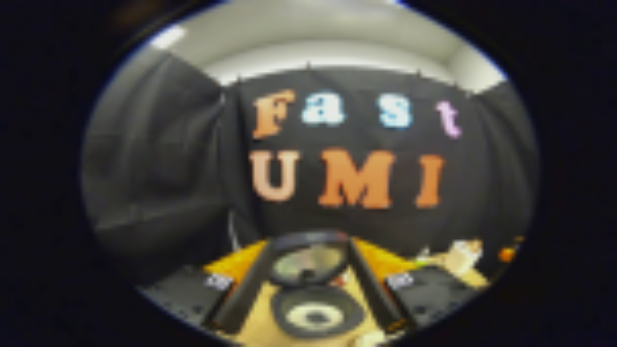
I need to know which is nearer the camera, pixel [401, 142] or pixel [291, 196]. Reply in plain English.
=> Pretty sure it's pixel [401, 142].
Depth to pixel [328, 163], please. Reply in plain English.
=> Close to 78.7 centimeters.
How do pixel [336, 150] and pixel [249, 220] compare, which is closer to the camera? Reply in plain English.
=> Pixel [336, 150], I think.
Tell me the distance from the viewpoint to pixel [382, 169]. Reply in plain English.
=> Around 71.0 centimeters.
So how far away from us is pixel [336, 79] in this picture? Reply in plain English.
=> Depth: 76.6 centimeters.
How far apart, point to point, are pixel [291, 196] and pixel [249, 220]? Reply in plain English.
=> roughly 42.8 centimeters
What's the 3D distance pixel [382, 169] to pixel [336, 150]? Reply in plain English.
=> About 25.7 centimeters, straight-line.
